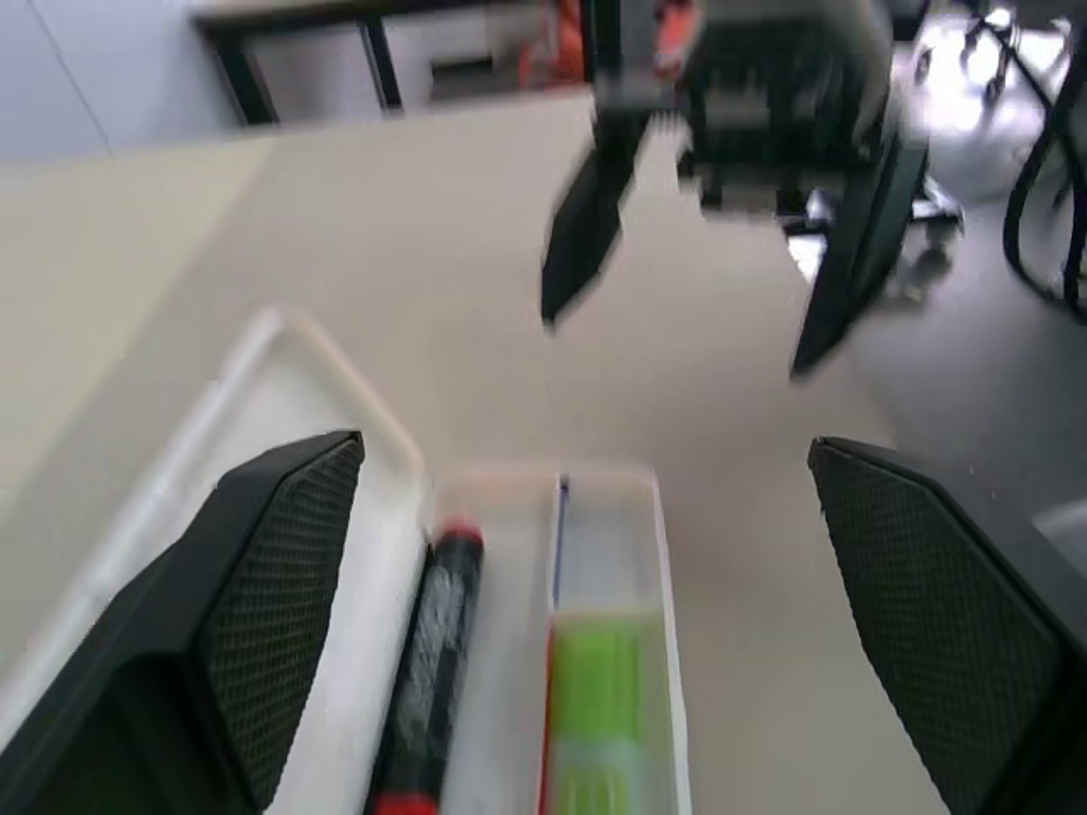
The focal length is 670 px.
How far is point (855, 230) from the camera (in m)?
0.174
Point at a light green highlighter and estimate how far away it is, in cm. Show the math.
Location: (598, 763)
Edges: (552, 715), (641, 715)
Apparent size = 641 - 552 = 89 px
Real size ≈ 2.6 cm
Distance = focal length × real size / apparent size = 670 × 2.6 / 89 = 19.6 cm
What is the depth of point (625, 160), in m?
0.215
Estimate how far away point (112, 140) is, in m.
0.930
